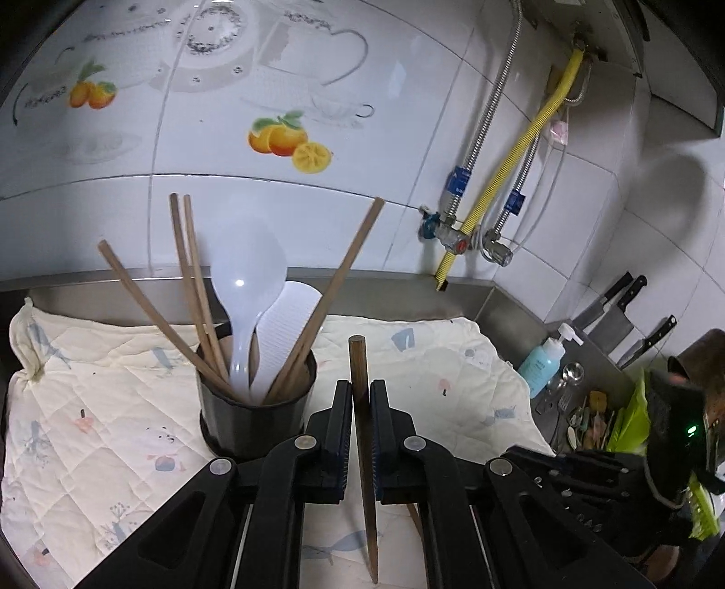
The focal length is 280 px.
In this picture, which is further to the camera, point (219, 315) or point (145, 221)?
point (219, 315)

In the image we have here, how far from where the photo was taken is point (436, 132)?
0.334 m

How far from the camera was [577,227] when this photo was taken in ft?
1.393

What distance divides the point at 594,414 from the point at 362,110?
750mm

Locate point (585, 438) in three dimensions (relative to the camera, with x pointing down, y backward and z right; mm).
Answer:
(284, -379, 459)

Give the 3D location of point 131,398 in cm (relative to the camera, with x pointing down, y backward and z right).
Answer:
(11.1, -21.9, -26.1)

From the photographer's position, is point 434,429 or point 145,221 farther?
point 434,429

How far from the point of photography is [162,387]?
0.826 ft

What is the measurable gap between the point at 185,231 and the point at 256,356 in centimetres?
16.2

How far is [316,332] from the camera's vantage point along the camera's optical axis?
0.773 ft

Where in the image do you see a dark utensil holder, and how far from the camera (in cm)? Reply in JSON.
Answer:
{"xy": [256, 418], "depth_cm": 17.9}

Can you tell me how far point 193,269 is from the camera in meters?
0.202

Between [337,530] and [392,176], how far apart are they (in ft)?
1.353

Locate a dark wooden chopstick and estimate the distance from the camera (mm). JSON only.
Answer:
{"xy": [361, 408], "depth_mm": 114}

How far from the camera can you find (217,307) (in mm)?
302

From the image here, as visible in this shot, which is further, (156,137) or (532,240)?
(532,240)

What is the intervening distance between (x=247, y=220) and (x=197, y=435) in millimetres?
242

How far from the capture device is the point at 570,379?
0.558m

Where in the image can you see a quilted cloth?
(89, 399)

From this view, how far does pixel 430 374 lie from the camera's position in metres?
0.423
